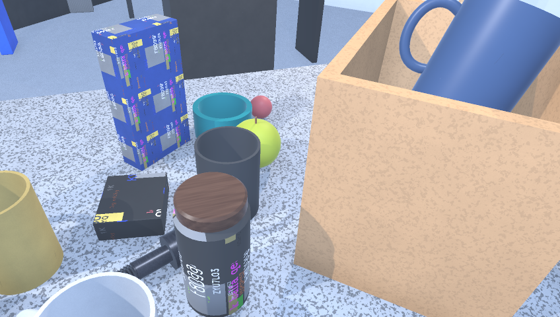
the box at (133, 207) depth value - 41.1cm
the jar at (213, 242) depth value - 27.2cm
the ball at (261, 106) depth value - 61.0cm
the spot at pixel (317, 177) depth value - 31.6cm
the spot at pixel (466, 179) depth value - 26.0cm
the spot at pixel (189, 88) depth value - 71.2cm
